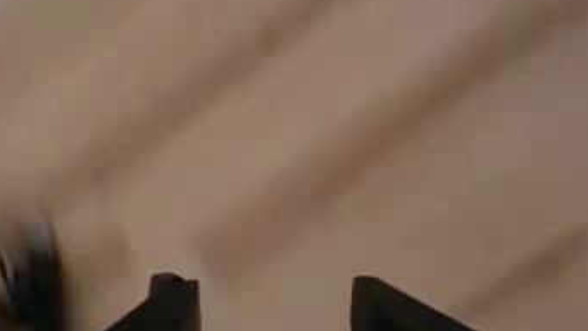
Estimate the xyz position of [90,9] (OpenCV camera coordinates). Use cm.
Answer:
(-10.0, -7.6, 27.0)

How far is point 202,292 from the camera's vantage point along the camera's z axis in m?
0.264

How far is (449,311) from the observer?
0.243m

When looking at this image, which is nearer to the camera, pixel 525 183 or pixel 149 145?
pixel 525 183

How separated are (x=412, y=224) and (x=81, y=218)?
0.162m

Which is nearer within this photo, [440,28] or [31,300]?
[440,28]

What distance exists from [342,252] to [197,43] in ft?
0.382

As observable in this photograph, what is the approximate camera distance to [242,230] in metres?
0.259

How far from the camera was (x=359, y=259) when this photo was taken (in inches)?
9.82

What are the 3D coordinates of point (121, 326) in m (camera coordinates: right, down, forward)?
(-0.024, 0.023, 0.075)

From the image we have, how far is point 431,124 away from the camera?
0.243 m

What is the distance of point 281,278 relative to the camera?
256 millimetres

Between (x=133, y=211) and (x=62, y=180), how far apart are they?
0.043 meters

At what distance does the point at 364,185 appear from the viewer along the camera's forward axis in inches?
9.77

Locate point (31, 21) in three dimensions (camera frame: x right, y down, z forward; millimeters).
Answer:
(-134, -73, 277)

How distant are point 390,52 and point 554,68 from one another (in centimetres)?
6.3

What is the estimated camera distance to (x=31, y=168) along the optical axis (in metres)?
0.279

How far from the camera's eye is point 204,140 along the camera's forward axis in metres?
0.261

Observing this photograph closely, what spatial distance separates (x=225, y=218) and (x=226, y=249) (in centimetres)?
1.5

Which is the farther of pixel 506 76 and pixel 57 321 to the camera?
pixel 57 321

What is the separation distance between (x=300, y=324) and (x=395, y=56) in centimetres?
12.6
